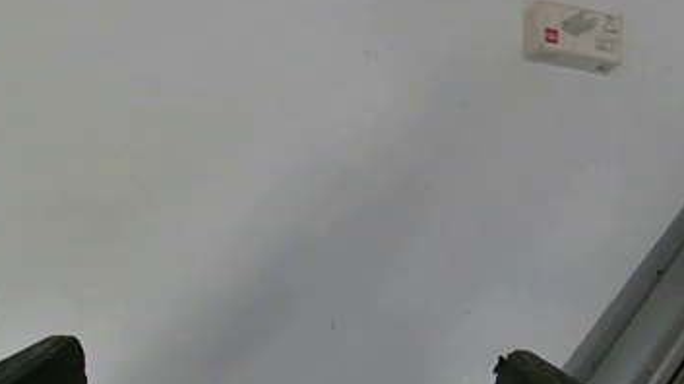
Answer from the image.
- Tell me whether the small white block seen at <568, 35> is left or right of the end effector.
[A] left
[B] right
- [B] right
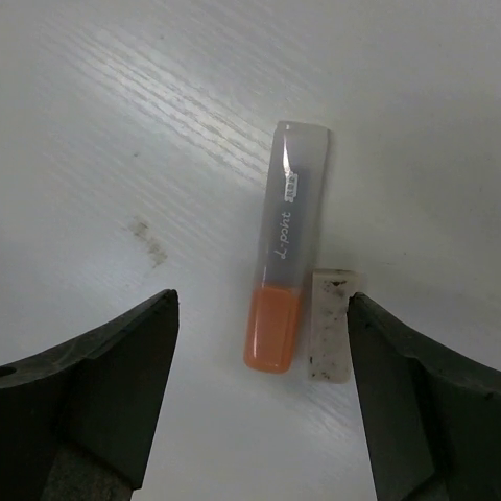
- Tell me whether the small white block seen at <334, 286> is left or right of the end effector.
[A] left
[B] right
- [B] right
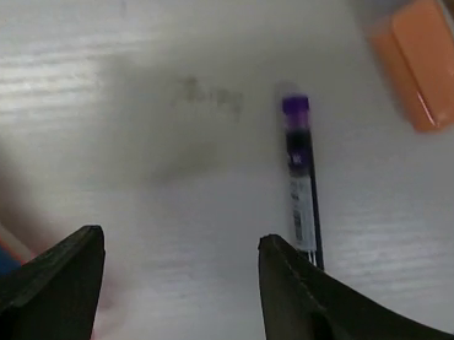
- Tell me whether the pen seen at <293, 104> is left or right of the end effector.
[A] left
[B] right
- [B] right
